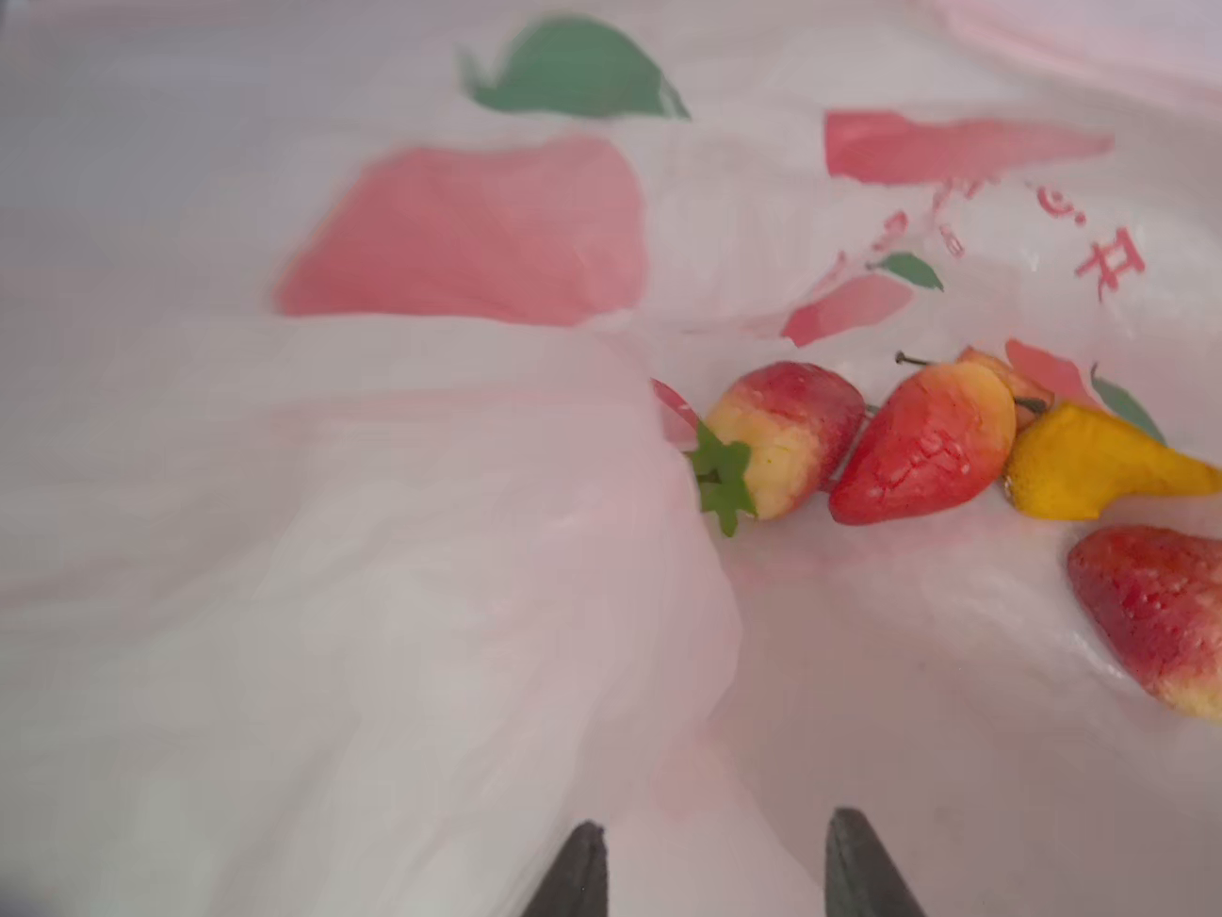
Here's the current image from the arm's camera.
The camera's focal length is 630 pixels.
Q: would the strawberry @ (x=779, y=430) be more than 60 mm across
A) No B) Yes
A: A
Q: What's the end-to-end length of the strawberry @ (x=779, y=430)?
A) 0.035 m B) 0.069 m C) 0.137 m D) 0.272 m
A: B
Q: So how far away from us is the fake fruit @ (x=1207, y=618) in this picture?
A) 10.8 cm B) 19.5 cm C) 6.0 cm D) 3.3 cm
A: B
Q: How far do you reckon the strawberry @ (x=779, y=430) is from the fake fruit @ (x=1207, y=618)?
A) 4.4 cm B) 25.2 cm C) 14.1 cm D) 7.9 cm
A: C
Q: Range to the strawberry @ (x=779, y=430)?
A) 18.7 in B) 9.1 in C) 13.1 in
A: B
